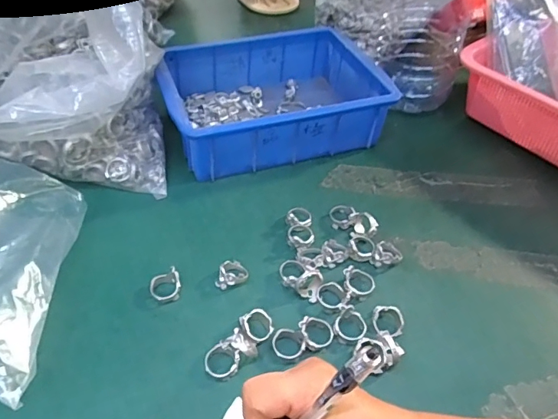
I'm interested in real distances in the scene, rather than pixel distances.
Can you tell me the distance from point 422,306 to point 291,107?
0.299 m

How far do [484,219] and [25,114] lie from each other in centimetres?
43.8

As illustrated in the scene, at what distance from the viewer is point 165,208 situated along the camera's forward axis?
0.447 meters

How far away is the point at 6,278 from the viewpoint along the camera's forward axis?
1.008 feet

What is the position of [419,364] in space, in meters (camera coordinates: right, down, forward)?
(0.108, 0.119, 0.353)

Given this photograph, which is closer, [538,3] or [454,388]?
[454,388]

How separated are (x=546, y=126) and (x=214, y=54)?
0.382 metres

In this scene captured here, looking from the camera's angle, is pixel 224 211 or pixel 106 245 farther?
pixel 224 211

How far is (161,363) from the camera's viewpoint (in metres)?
0.334

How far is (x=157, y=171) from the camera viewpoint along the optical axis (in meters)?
0.465

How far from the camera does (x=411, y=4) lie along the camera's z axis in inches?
24.88

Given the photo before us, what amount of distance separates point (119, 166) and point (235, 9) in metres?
0.498

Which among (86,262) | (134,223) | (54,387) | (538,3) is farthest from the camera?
(538,3)

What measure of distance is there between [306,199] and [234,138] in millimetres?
97

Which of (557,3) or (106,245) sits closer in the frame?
(106,245)

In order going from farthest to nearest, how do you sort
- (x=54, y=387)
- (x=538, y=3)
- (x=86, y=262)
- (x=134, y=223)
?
1. (x=538, y=3)
2. (x=134, y=223)
3. (x=86, y=262)
4. (x=54, y=387)

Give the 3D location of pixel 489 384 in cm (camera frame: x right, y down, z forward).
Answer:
(15.8, 13.2, 34.7)

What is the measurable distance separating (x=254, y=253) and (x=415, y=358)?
16.0cm

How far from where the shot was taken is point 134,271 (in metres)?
0.391

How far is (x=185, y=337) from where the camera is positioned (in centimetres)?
34.9

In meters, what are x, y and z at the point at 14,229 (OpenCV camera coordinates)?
(-0.207, 0.015, 0.337)

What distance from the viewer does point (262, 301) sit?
376 mm

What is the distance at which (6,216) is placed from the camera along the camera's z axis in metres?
0.339
